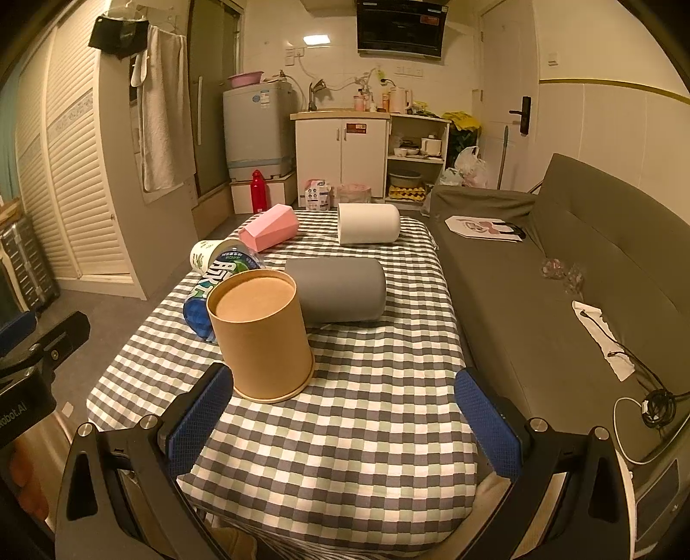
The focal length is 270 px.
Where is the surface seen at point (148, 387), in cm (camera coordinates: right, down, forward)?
(-20.1, 10.0, 20.3)

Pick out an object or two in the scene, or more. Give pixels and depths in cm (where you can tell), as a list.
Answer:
- printed paper cup (206, 255): 31.0 cm
- grey sofa (561, 302): 63.5 cm
- checkered tablecloth (358, 431): 18.9 cm
- pink cup (268, 233): 41.4 cm
- blue drink bottle (214, 280)
- white cup (368, 223): 42.0 cm

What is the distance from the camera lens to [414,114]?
1712mm

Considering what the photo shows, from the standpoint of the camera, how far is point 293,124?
73.95 inches

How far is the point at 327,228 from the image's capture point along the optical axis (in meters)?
0.514

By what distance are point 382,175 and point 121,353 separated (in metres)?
2.016

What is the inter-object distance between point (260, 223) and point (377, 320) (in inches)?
10.02

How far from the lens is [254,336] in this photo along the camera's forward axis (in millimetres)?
174

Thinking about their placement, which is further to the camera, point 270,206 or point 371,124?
point 270,206

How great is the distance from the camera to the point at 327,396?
0.218 meters

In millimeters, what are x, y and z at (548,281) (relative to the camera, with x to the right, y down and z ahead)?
(701, -27, 724)

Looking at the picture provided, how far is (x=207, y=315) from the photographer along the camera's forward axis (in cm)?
23.3

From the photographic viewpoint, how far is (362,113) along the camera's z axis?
5.412 ft

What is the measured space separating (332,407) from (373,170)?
1.985 metres

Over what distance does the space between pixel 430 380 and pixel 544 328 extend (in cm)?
55.7

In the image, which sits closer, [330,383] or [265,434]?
[265,434]

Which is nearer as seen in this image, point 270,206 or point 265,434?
point 265,434

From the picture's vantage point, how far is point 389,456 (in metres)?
0.170
